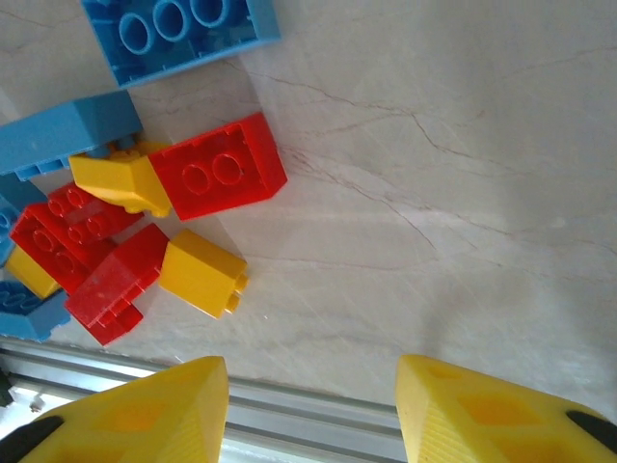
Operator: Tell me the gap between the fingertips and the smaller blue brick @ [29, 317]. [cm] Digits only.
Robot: 21.9
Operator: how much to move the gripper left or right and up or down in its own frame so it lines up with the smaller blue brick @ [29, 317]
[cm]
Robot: left: 17.1 / down: 7.6
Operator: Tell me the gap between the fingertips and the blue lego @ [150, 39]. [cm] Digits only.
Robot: 12.5
